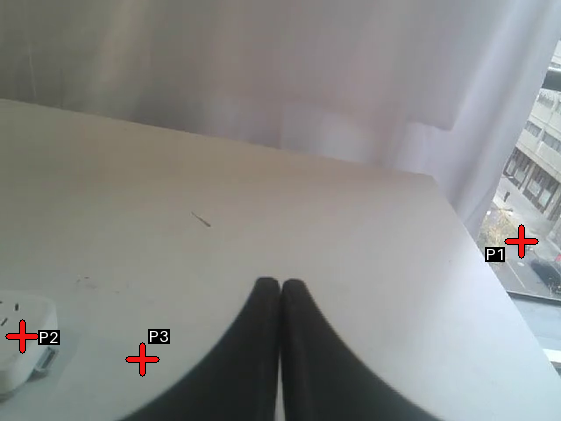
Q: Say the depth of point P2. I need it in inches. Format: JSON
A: {"value_in": 10.8}
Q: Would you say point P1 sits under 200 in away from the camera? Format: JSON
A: {"value": true}
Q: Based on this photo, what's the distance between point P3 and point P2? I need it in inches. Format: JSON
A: {"value_in": 3.0}
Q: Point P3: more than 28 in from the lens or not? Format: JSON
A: {"value": false}
